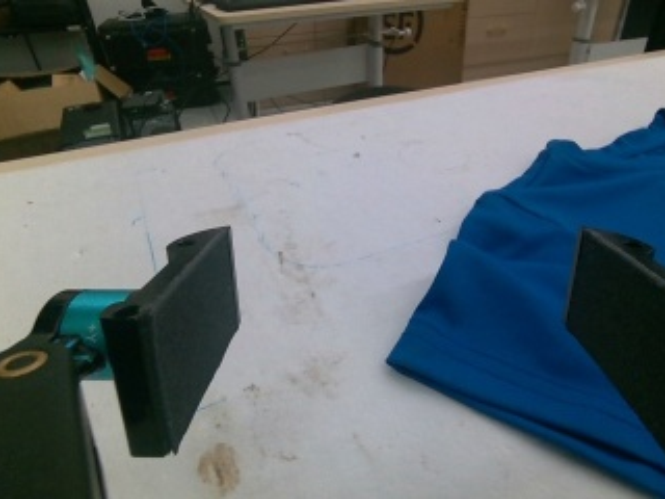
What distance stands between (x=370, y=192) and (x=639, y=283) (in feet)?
0.68

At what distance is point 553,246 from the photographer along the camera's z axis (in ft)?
0.68

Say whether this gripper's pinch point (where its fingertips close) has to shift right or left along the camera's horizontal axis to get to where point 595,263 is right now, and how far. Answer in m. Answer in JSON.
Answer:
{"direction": "right", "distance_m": 0.039}

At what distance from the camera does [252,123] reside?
0.39 meters

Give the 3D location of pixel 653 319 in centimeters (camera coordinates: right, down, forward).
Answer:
(5.6, 1.2, 7.5)

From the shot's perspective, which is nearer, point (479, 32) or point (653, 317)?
point (653, 317)

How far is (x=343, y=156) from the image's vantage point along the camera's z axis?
1.062 ft

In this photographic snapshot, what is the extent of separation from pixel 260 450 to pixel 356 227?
0.13m

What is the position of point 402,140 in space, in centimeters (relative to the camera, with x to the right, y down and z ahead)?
(5.4, -8.4, 34.5)

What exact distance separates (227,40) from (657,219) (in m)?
1.62

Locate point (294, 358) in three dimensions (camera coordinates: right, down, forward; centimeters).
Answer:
(-1.4, 4.1, 17.2)

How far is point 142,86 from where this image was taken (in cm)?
238.9

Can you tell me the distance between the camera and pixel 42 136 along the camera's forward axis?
6.031 feet

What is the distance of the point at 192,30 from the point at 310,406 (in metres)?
2.56

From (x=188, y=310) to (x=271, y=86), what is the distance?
184.6 centimetres

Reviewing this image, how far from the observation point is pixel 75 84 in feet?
6.28

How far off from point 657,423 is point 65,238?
0.27 meters

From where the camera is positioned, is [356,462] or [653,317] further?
[356,462]

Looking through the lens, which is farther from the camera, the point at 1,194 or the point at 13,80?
the point at 13,80

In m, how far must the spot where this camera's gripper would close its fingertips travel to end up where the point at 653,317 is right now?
0.06

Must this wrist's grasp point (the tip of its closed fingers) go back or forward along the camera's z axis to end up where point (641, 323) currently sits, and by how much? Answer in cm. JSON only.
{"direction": "back", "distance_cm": 3.5}

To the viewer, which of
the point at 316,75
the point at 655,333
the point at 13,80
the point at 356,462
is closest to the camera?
the point at 655,333

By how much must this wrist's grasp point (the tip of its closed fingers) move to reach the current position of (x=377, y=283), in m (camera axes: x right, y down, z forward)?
(0.004, 0.008, 0.092)

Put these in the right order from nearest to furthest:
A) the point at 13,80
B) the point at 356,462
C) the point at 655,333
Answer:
the point at 655,333
the point at 356,462
the point at 13,80

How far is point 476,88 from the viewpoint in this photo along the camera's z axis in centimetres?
44.8

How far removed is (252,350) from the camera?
177mm

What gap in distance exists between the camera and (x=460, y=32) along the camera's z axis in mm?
2281
